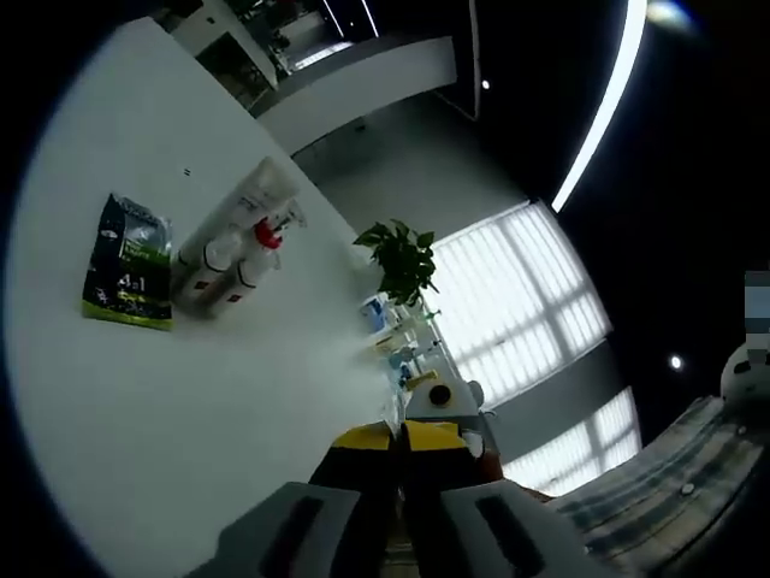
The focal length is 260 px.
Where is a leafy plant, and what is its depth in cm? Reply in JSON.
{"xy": [404, 259], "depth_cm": 98.7}
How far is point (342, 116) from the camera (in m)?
2.083
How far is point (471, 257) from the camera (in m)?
2.422
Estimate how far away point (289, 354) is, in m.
0.396
